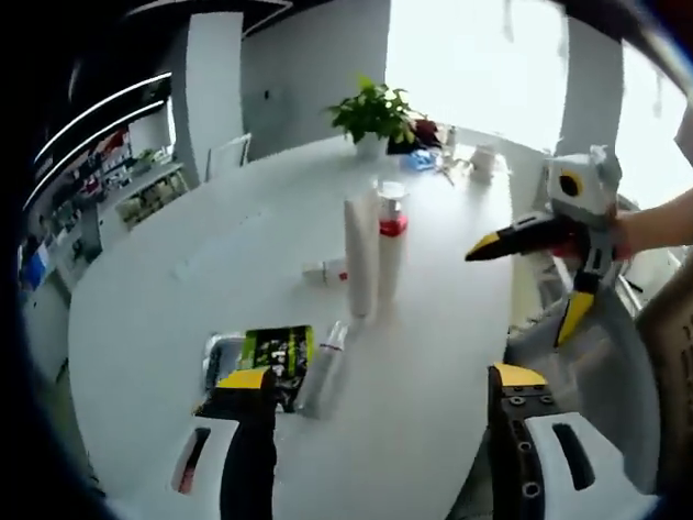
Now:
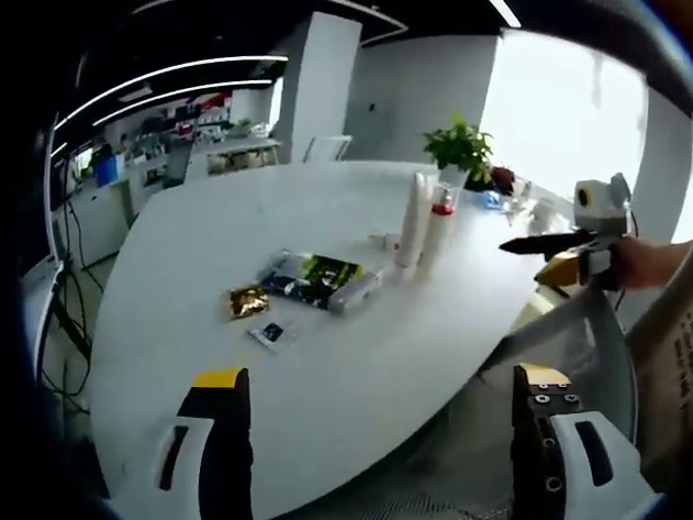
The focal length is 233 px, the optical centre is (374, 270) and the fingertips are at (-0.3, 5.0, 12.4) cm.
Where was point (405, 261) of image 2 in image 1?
[363, 309]
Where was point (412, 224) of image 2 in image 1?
[360, 265]
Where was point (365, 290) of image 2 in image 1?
[332, 371]
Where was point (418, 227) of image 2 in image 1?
[369, 265]
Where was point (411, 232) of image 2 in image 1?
[361, 275]
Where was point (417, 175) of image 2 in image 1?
[348, 197]
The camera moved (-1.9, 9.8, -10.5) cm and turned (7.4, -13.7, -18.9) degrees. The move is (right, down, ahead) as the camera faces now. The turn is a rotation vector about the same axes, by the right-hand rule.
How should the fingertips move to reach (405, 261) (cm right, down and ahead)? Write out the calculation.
In image 1: (363, 309)
Lens distortion: small
With the camera's turn undone = (363, 309) rotated by (-7.4, 13.7, 18.9) degrees = (401, 344)
Parallax in y = 344 − 261 = 83 px
Pixels from centre = 344 − 270 = 74 px
Depth = (focal length × move down − pixels from centre × move ahead) / parallax = (233 × 9.8 − 74 × (-10.5)) / 83 = (2283.4 − (-777)) / 83 = 3060.4 / 83 = 36.9 cm
Right of the camera = (x − centre x) × depth / focal length = (405 − 374) × 36.9 / 233 = 4.9 cm
Down from the camera = (y − centre y) × depth / focal length = (261 − 270) × 36.9 / 233 = -1.4 cm
From the fingertips = (right, down, depth) − fingertips = (4.9, -1.4, 36.9) − (-0.3, 5.0, 12.4) = (5.2, -6.4, 24.5) cm
Would closing now pinch that exact spot? no
